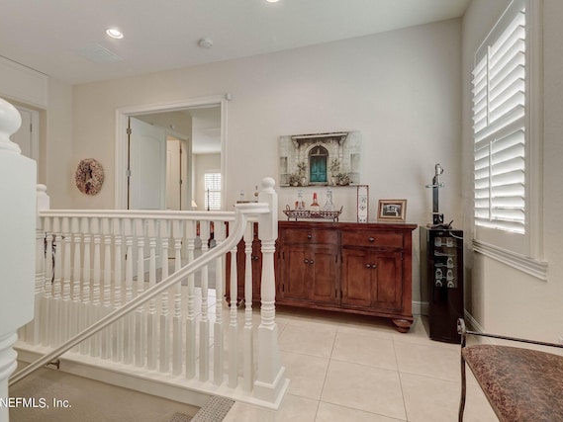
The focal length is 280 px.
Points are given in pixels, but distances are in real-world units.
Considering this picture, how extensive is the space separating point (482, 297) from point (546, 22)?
1833mm

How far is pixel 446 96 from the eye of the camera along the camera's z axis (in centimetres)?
274

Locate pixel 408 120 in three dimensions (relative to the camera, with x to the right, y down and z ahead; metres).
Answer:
(1.26, -0.91, 2.83)

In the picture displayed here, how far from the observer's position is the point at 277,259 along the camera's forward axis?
9.01ft

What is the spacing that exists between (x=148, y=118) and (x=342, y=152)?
3377 millimetres

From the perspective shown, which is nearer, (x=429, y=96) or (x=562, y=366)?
(x=562, y=366)

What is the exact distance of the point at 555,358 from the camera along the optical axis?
1.09 metres

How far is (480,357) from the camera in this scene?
43.5 inches

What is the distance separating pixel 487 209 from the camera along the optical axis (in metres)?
2.11

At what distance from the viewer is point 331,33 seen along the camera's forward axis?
9.54ft

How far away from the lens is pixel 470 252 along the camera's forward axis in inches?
99.3

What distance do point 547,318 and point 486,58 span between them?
1.79 meters

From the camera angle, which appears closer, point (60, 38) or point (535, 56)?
point (535, 56)

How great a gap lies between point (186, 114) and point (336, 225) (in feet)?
13.3

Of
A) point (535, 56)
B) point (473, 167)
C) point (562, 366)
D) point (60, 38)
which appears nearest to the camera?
point (562, 366)

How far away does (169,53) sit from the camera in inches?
130

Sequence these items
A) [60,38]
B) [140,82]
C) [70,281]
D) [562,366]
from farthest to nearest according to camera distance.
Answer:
[140,82] > [60,38] > [70,281] > [562,366]

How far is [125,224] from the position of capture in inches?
70.8

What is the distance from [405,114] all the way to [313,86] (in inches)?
39.7

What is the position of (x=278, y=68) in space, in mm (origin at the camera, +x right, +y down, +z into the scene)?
(-37, -1629, 3225)

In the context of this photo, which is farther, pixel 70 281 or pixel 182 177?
pixel 182 177

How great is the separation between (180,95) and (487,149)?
3.37 meters

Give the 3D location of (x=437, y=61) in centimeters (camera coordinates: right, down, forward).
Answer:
(151, -145, 277)
